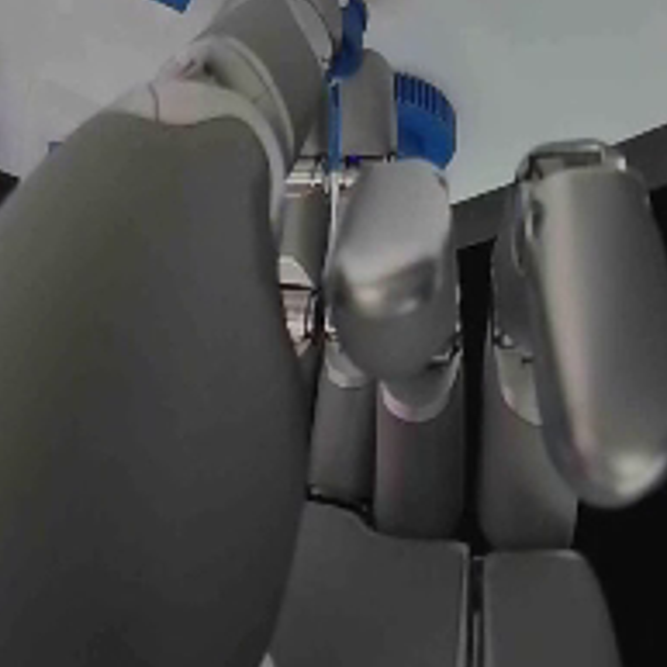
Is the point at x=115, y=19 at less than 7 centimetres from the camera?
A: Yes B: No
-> B
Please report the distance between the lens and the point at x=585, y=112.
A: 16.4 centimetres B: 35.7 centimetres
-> A
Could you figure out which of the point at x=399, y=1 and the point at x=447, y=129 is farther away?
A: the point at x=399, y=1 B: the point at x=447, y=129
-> B
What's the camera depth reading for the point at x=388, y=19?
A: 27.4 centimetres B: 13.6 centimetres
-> B
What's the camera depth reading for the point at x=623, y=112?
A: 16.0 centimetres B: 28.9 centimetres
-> A
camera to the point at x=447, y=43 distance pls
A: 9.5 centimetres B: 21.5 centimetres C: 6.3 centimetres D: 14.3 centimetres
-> D
